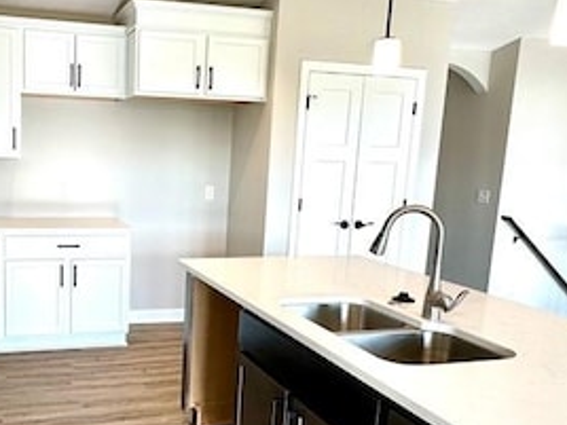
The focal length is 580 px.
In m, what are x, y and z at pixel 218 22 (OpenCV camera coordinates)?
(-0.49, -1.33, 4.16)

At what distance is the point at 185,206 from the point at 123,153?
2.30 ft

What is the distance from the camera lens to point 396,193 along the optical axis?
15.6ft

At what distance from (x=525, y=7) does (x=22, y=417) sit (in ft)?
15.8

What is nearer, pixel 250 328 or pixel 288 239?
pixel 250 328

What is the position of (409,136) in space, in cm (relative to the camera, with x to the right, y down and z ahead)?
(86, -55, 473)

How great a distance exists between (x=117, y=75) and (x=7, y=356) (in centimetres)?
220

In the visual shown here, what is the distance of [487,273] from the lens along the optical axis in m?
6.36

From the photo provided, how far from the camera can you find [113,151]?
4626 mm

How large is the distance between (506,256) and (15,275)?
4717 millimetres

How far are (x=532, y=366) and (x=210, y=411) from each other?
180cm

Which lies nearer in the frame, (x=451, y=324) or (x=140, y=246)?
(x=451, y=324)

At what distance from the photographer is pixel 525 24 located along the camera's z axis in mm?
5644

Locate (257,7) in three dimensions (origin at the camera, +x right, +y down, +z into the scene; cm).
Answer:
(-25, -150, 444)

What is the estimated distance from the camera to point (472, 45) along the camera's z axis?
20.2 ft

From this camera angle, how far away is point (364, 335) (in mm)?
2063

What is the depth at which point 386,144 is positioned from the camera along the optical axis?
15.3 feet

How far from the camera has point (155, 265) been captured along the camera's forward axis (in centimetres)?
489

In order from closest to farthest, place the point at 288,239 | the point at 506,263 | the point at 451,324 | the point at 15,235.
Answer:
the point at 451,324, the point at 15,235, the point at 288,239, the point at 506,263

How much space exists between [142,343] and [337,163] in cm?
199

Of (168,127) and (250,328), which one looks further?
(168,127)

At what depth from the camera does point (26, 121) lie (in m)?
4.29

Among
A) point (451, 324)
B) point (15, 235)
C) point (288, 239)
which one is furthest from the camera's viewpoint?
point (288, 239)
